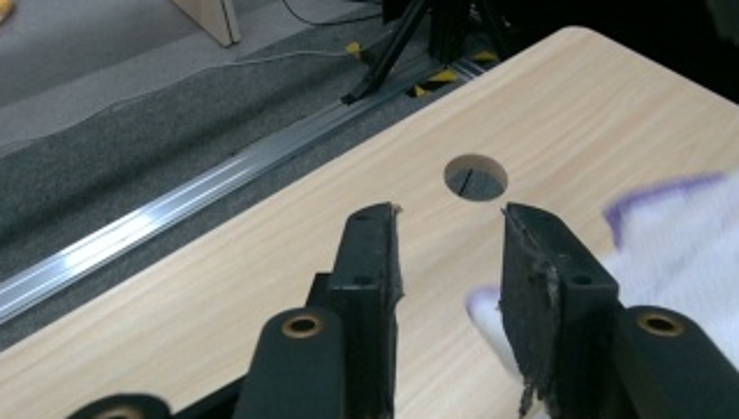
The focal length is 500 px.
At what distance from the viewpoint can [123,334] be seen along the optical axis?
1.009ft

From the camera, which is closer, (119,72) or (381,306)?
(381,306)

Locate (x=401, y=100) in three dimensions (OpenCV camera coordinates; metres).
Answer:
(0.094, -0.305, 1.409)

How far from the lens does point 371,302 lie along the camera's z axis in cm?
7.6

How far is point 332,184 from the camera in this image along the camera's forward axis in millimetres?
380

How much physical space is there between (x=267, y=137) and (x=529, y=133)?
998mm

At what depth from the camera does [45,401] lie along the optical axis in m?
0.284

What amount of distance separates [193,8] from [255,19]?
0.616 ft

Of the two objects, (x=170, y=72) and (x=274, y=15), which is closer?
(x=170, y=72)

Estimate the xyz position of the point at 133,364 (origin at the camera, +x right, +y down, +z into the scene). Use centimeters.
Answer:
(-13.3, 8.8, 29.5)

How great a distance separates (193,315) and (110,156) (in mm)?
1124

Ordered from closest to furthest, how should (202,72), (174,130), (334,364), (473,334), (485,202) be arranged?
1. (334,364)
2. (473,334)
3. (485,202)
4. (174,130)
5. (202,72)

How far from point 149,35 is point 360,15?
0.661 metres

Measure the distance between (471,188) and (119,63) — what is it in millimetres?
1454

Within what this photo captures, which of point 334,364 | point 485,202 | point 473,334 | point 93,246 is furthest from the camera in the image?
point 93,246

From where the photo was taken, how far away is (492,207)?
1.184 feet

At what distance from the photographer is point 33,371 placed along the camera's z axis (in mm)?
295

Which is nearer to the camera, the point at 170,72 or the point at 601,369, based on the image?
the point at 601,369

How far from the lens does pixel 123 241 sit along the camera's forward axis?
111.8 cm

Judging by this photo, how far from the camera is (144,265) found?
1.091 metres

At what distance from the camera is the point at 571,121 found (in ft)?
1.368

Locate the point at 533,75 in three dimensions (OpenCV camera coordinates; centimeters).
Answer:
(15.4, -12.5, 45.7)

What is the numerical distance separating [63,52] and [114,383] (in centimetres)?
158.2
